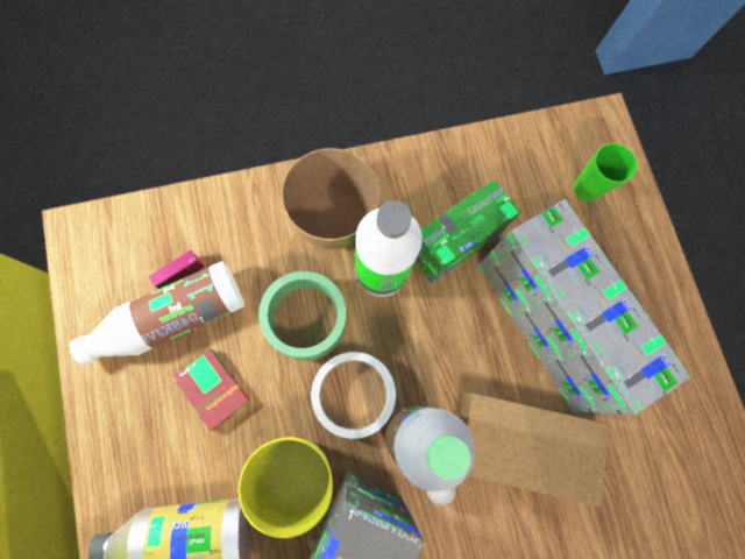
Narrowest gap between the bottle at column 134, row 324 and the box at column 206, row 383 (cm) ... 2.8 centimeters
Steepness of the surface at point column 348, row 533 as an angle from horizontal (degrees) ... 0 deg
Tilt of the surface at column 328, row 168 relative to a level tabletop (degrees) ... 79 deg
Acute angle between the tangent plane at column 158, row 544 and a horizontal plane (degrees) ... 11 deg
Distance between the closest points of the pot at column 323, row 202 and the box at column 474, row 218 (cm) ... 4.9 centimeters
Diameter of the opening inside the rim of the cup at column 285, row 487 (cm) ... 8.7 centimeters
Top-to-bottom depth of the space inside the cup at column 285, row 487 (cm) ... 6.8 centimeters
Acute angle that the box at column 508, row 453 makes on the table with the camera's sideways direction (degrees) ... 13 deg
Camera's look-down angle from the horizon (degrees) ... 77 deg
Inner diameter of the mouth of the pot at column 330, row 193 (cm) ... 10.4 centimeters
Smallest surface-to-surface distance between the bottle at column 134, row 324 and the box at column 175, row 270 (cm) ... 0.5 centimeters
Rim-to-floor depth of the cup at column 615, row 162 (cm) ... 7.3 centimeters
